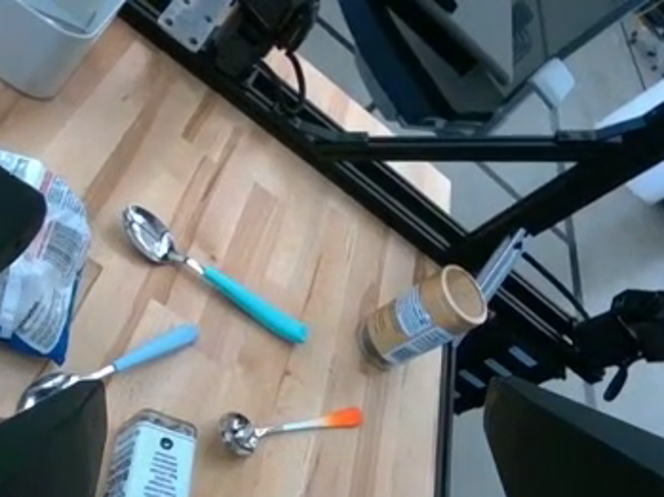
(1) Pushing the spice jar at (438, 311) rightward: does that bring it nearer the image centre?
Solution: no
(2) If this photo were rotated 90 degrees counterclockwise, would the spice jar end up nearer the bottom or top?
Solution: top
